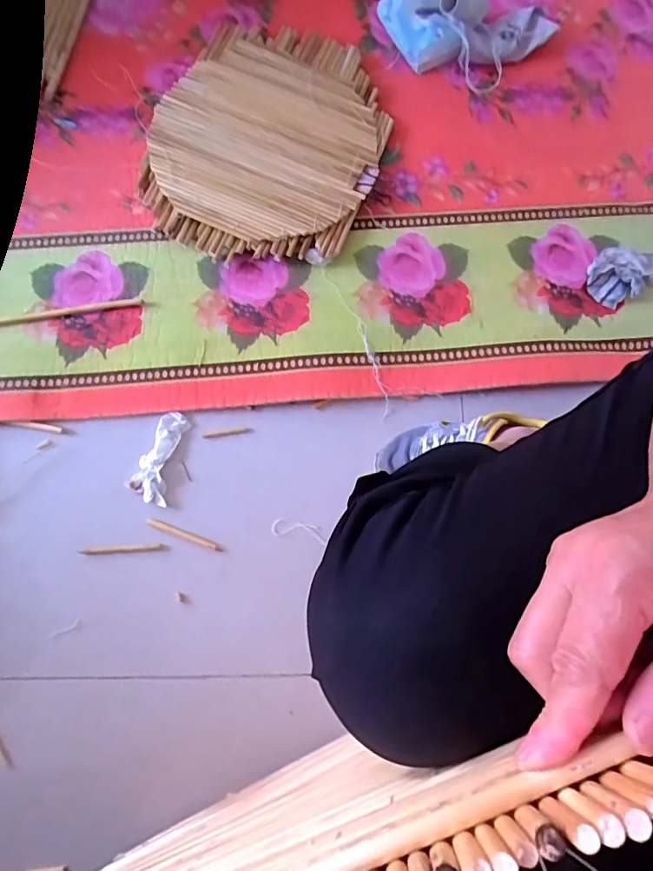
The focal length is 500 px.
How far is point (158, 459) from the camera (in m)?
0.65
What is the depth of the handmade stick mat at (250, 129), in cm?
74.5
